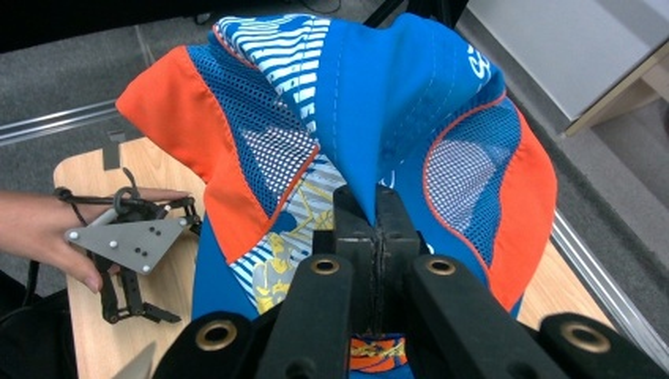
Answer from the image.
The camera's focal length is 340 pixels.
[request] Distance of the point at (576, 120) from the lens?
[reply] 133.0 cm
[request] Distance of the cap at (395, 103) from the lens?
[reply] 11.0 cm
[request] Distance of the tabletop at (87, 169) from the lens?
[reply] 46.3 cm
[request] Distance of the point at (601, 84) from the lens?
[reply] 120.5 cm
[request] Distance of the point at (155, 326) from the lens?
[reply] 38.4 cm
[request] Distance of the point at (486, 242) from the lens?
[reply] 13.4 cm
